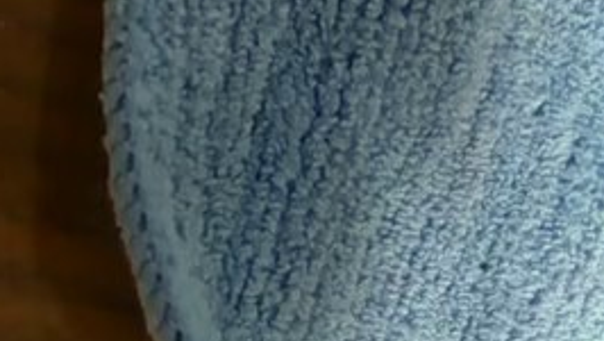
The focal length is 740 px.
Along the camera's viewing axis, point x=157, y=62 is 85 mm out.
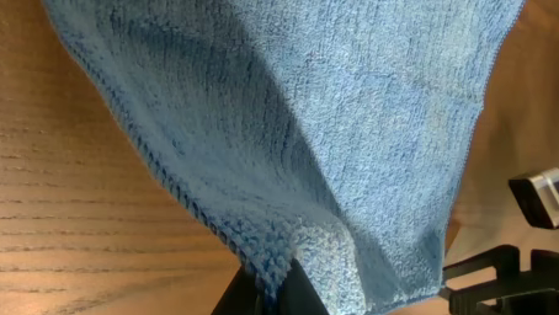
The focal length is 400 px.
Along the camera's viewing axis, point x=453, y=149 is 306 mm out.
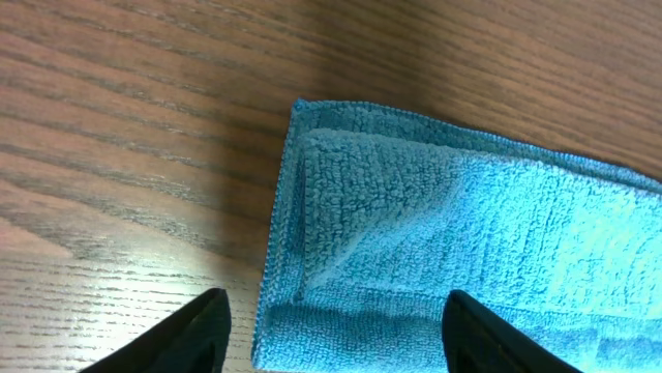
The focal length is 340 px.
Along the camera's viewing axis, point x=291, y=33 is 140 mm out.
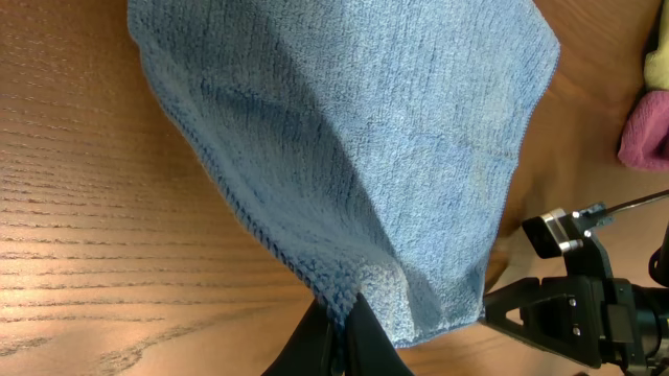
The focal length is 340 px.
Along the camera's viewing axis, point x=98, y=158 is 150 mm out.
